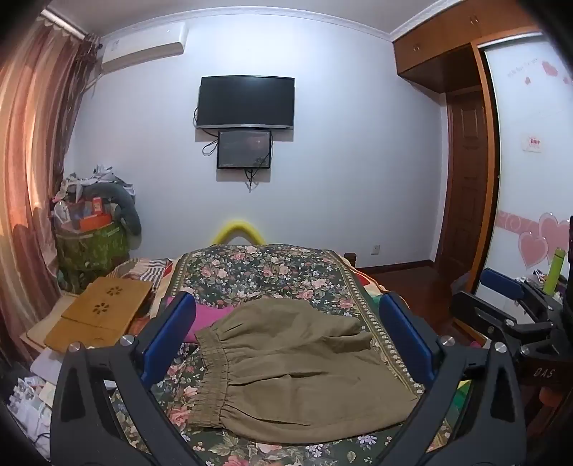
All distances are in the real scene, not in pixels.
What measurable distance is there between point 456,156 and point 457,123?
0.367 m

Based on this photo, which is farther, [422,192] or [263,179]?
[422,192]

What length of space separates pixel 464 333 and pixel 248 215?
1876mm

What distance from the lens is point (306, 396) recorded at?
0.897ft

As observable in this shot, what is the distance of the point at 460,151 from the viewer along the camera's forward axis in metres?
1.639

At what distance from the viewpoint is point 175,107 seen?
136.4 centimetres

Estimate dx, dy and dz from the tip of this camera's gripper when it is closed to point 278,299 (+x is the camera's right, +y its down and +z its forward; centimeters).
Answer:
(-2.8, 17.3, 52.1)

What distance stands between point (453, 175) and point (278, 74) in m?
1.987

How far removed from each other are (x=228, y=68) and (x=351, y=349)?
1.903 meters

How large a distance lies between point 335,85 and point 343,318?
5.859 ft

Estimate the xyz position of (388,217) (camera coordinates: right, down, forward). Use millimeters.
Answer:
(960, -130, 1954)

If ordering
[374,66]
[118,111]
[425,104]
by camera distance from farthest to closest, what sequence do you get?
[425,104], [374,66], [118,111]

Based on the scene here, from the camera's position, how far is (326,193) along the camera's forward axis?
1773mm

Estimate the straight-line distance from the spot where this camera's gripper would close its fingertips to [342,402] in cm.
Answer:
27.4

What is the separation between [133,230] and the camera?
1474mm

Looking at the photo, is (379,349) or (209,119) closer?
(379,349)

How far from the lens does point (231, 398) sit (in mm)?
266

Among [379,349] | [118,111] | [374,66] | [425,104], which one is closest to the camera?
[379,349]

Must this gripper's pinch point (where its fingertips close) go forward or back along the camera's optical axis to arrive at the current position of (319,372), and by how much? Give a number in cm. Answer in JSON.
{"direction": "forward", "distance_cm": 21.2}

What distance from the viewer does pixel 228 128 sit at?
145.0cm

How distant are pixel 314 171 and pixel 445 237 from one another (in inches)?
64.27

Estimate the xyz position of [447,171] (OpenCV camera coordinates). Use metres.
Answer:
(1.743, -0.652, 1.874)

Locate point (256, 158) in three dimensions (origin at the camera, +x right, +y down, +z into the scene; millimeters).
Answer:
(-227, -523, 1525)

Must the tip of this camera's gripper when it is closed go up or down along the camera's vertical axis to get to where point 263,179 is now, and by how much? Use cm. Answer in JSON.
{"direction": "up", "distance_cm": 43.0}

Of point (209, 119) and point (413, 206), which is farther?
point (413, 206)

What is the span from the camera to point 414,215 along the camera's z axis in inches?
79.46

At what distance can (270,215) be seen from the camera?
5.705ft
